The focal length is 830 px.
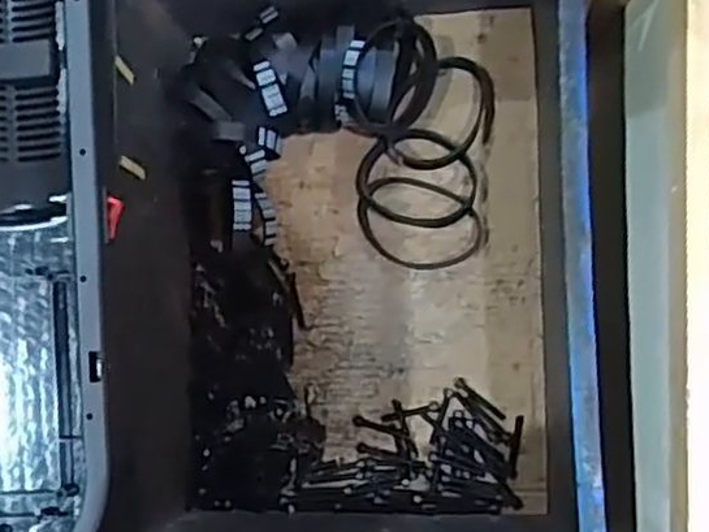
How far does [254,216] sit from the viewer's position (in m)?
0.685

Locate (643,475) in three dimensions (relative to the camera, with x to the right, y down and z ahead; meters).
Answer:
(0.210, 0.154, 0.616)

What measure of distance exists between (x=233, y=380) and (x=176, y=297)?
9.1 centimetres

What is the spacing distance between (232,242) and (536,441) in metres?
0.316

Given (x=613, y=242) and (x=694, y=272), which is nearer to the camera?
(x=694, y=272)

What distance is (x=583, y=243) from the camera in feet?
1.829

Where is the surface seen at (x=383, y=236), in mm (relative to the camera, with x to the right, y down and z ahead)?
(24, -25, 734)

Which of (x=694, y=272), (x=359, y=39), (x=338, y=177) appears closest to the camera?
(x=694, y=272)

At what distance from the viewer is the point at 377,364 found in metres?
0.735

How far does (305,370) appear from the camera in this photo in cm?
74.4

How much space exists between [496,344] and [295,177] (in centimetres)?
23.4

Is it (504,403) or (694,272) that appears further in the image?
(504,403)

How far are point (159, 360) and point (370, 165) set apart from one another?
9.78 inches

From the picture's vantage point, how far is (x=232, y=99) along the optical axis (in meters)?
0.686

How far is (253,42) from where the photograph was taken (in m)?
0.698

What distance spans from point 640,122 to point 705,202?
158 millimetres

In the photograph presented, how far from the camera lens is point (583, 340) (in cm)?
55.5

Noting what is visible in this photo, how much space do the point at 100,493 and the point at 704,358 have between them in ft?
1.099

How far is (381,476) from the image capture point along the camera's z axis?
2.347 feet

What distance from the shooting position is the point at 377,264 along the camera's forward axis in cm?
73.6

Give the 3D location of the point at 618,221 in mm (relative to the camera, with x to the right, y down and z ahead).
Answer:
(208, -34, 677)

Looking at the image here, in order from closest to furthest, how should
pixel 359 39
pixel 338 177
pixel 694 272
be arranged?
pixel 694 272 → pixel 359 39 → pixel 338 177
